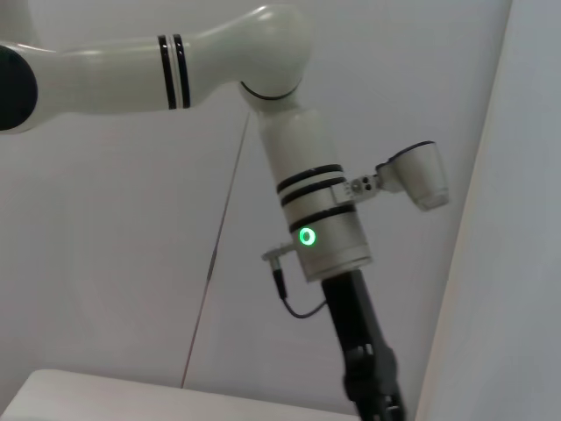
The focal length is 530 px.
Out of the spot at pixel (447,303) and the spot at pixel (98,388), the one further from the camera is the spot at pixel (447,303).
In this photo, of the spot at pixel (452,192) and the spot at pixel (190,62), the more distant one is the spot at pixel (452,192).
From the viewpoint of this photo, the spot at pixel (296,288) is 76.0 cm away.
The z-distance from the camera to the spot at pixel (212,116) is 71.9 cm.
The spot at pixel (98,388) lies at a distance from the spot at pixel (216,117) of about 37.7 cm.
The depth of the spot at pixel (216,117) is 72.0 cm.
